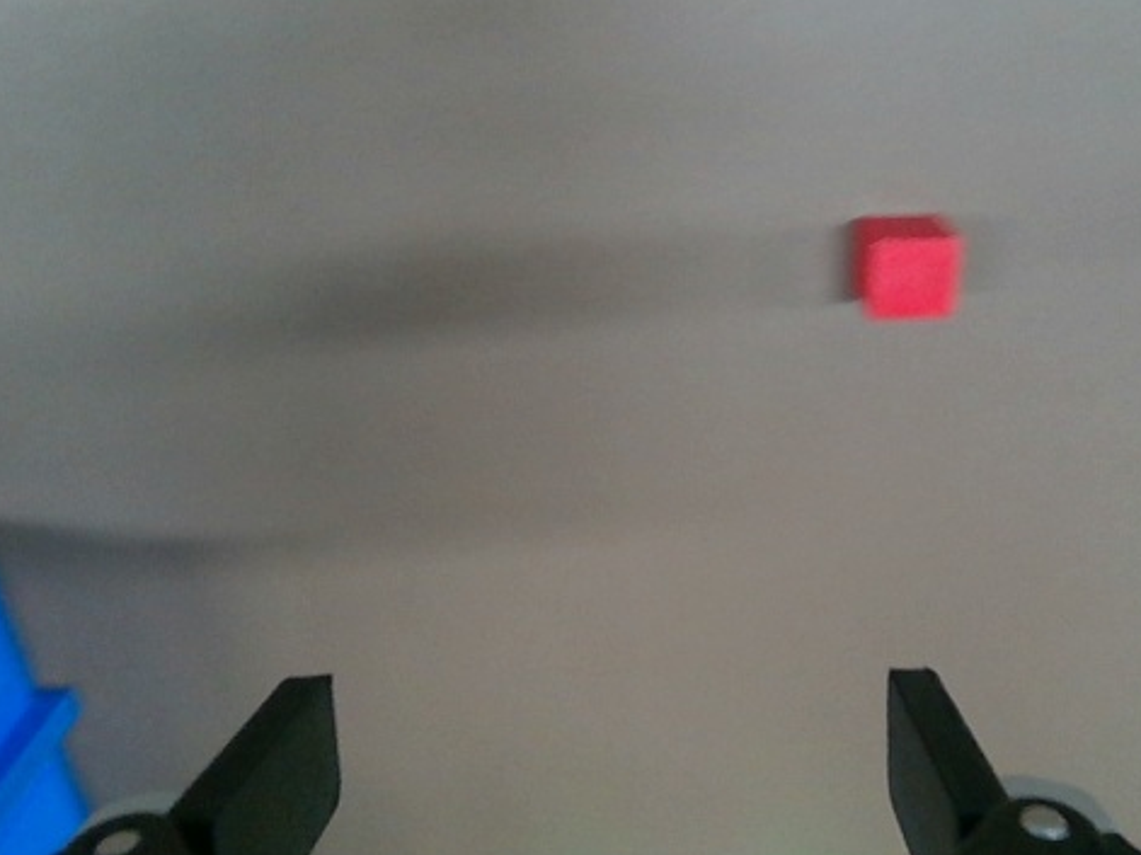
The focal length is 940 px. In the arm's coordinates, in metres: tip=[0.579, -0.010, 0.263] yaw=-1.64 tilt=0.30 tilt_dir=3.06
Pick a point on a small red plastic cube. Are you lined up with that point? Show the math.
Small red plastic cube: pixel (907, 253)
Going straight down, the gripper lands at: (645, 235)
Gap right in the picture ≈ 0.107 m
Gap up in the picture ≈ 0.000 m
Picture right, in the arm's axes = (cos(yaw), sin(yaw)) = (cos(-1.64), sin(-1.64)) = (-0.069, -0.998)
Picture up, in the arm's axes = (-sin(yaw), cos(yaw)) = (0.998, -0.069)
Move = gap right × picture right + gap up × picture up = 0.107 × (-0.069, -0.998) + 0.000 × (0.998, -0.069) = (-0.007, -0.107) m
Target = tip + move = (0.579, -0.010) + (-0.007, -0.107) = (0.572, -0.117) m
Length of the move = √((-0.007)² + (-0.107)²) = 0.107 m
Lined up (within 0.02 m)? 0.107 ≥ 0.02, so no
